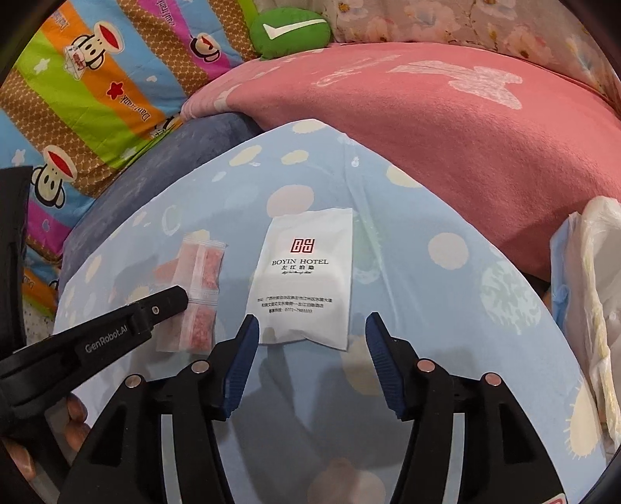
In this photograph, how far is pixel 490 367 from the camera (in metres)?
0.095

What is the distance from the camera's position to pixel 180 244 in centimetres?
22.6

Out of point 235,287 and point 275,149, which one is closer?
point 235,287

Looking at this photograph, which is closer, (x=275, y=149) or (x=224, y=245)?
(x=224, y=245)

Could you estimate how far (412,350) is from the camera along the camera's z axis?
0.281ft

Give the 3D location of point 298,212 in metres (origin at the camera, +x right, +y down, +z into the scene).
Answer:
(-0.012, -0.041, 0.201)

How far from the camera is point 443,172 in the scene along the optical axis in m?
0.269

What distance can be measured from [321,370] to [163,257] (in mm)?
203

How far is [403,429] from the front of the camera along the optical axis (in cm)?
9.3

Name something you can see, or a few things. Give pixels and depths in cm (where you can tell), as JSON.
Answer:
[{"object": "sachet", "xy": [306, 275], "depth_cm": 16.2}, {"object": "green plush toy", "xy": [291, 33]}, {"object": "colourful cartoon quilt", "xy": [97, 97]}]

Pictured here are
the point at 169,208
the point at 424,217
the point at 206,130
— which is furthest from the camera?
the point at 206,130

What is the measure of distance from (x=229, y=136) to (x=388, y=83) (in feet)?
1.440

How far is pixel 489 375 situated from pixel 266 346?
0.399ft

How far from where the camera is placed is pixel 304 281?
0.526 feet

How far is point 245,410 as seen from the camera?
119 millimetres

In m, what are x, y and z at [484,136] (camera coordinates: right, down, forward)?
(0.194, -0.141, 0.192)

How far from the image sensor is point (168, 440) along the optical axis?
0.368ft

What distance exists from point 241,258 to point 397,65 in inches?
16.77
